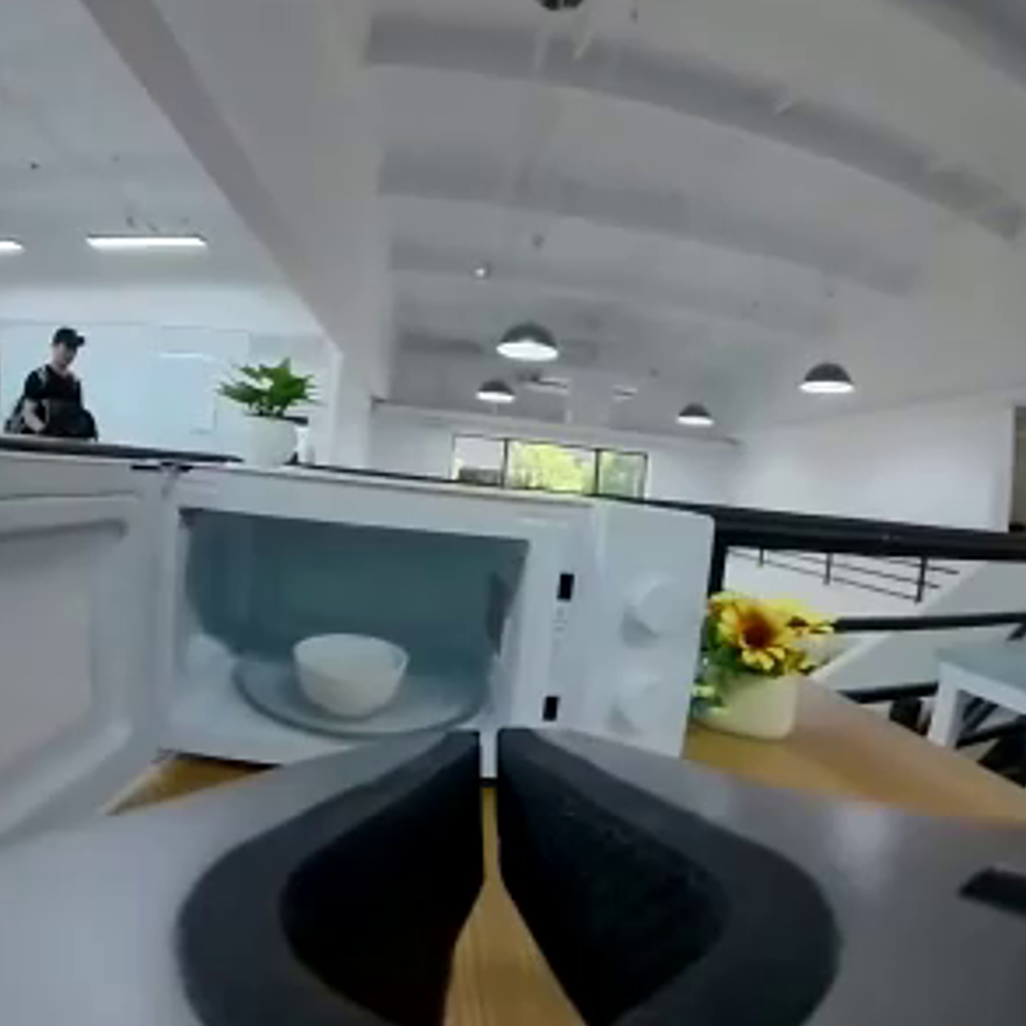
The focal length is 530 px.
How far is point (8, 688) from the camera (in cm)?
22.2
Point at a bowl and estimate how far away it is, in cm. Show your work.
Pixel: (348, 677)
Edges: (299, 675), (400, 675)
Apparent size = 400 - 299 = 101 px
Real size ≈ 8.8 cm
Depth = focal length · real size / apparent size = 530 · 8.8 / 101 = 46.2 cm
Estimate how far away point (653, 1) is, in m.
2.236
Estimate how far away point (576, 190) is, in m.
4.123
